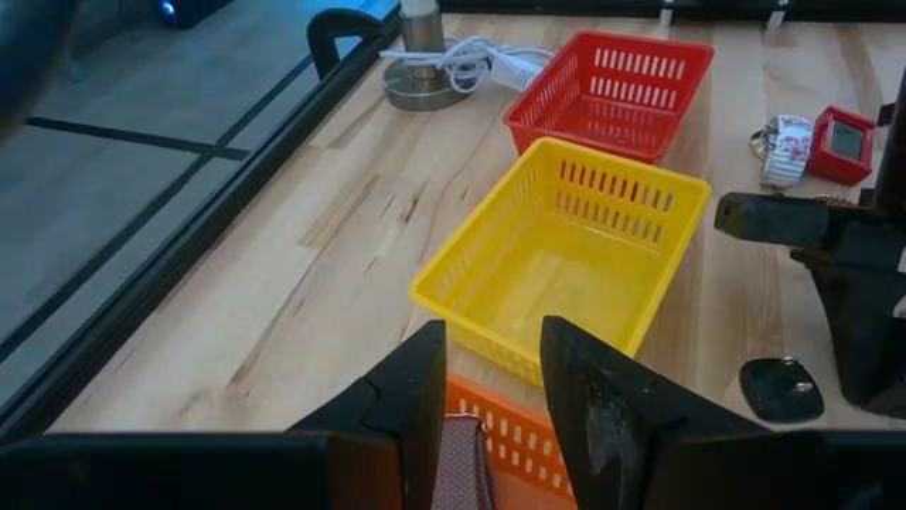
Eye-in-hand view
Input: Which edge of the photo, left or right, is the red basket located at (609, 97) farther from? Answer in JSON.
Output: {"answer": "left"}
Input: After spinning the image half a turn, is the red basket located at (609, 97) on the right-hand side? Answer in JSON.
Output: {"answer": "no"}
